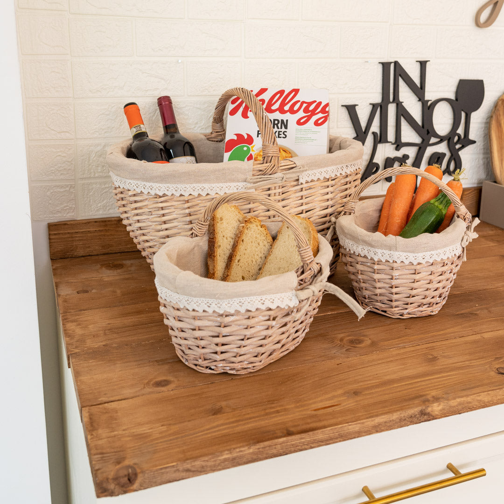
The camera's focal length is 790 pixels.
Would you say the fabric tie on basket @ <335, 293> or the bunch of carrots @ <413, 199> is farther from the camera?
The bunch of carrots sits farther back.
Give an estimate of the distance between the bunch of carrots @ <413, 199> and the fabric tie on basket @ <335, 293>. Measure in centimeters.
Somewhere around 30.8 cm.
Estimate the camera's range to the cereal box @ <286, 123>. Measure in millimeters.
I'd estimate 1443 mm.
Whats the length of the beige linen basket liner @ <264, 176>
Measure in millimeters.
I'd put the beige linen basket liner @ <264, 176> at 416 mm.
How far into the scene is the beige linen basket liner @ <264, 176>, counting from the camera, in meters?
It's about 1.305 m away.
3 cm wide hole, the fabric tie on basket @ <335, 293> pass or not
Yes.
